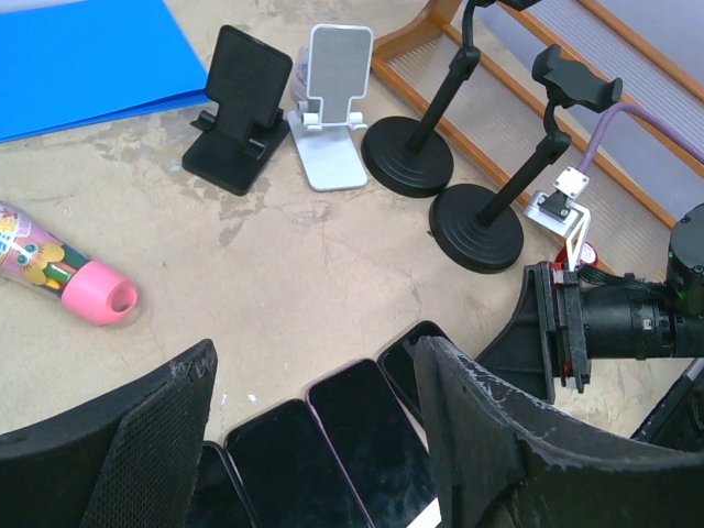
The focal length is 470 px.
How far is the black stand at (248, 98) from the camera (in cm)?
42.6
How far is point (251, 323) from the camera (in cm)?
40.3
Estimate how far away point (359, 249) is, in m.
0.474
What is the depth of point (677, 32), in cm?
61.7
